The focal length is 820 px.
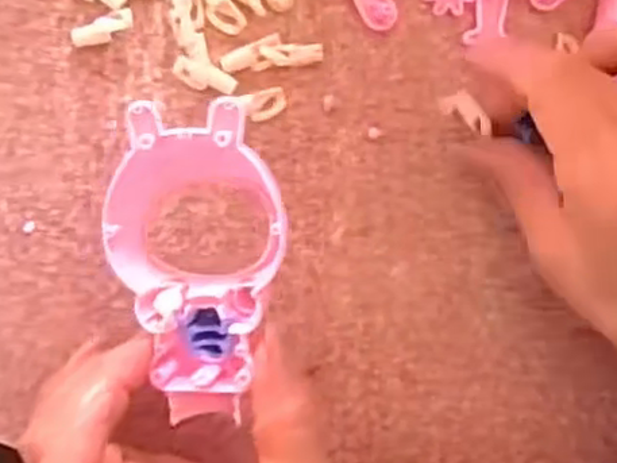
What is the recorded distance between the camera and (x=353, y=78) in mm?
322

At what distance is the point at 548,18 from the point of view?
0.319m

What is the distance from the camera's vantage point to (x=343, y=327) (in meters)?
0.329

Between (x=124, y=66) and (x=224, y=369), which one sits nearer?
(x=224, y=369)

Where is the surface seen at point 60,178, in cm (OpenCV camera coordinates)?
(-9.4, -2.1, 32.3)

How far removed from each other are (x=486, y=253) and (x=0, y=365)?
0.190 metres

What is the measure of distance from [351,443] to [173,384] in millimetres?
84

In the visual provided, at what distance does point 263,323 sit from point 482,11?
15.1cm

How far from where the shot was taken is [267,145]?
0.321 meters

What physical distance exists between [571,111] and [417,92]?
0.088 meters

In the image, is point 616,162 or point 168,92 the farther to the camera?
point 168,92

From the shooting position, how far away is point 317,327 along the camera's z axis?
326 mm

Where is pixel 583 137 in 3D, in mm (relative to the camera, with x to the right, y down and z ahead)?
(86, -29, 246)

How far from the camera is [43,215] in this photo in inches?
12.71

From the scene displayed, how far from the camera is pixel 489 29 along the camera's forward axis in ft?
1.042

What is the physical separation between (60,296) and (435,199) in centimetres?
14.9

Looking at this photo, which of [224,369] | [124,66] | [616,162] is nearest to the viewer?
[616,162]

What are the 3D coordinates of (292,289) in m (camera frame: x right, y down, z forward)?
(-0.005, 0.021, 0.325)

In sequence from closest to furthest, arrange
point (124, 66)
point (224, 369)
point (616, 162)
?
point (616, 162)
point (224, 369)
point (124, 66)

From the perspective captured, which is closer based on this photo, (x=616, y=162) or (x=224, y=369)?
(x=616, y=162)

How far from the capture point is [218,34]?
31.8cm

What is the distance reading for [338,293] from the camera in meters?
0.329

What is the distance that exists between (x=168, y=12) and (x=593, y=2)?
173 millimetres
